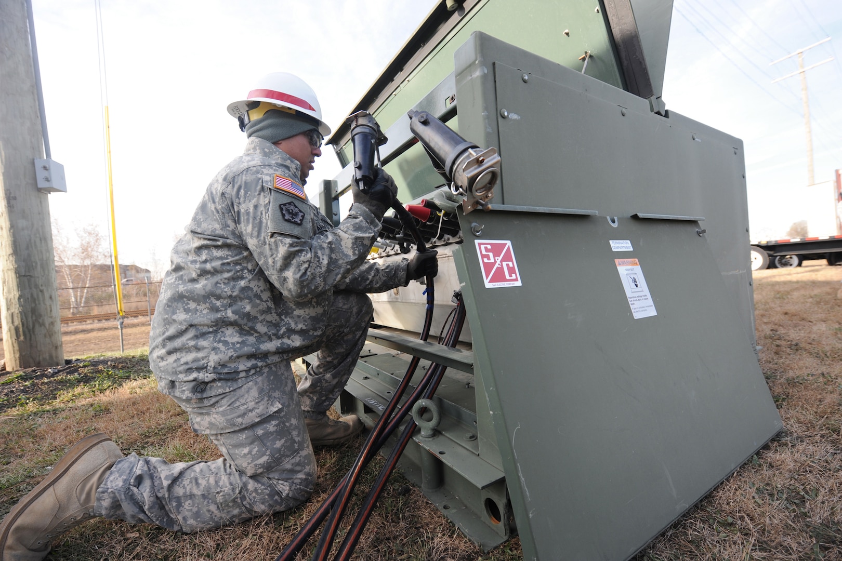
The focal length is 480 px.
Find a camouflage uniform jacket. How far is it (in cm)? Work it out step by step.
Pixel: (258, 274)
Opposite edges: (159, 385), (351, 206)
Apparent size = sqrt((351 - 159)**2 + (385 - 206)**2) = 262 px
Real size ~ 72.9 cm
Distance from the camera = focal length * real size / apparent size = 480 * 72.9 / 262 = 133.6 cm
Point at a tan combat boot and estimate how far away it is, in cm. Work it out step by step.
Pixel: (332, 430)
Opposite edges: (307, 432), (362, 426)
Apparent size = sqrt((362 - 307)**2 + (432 - 426)**2) = 55 px
Real size ~ 19.6 cm
Distance from the camera = focal length * real size / apparent size = 480 * 19.6 / 55 = 171.1 cm
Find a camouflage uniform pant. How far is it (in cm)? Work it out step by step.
Pixel: (246, 451)
Opposite edges: (130, 521), (369, 317)
Apparent size = sqrt((369 - 130)**2 + (521 - 317)**2) = 314 px
Real size ~ 86.8 cm
Distance from the camera = focal length * real size / apparent size = 480 * 86.8 / 314 = 132.7 cm
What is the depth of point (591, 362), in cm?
117.6
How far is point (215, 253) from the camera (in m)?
1.35
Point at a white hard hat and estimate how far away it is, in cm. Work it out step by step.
Pixel: (282, 98)
Opposite edges: (228, 105), (317, 101)
Apparent size = sqrt((317 - 228)**2 + (105 - 101)**2) = 89 px
Real size ~ 27.9 cm
Distance from the camera = focal length * real size / apparent size = 480 * 27.9 / 89 = 150.5 cm
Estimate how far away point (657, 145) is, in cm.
161.7
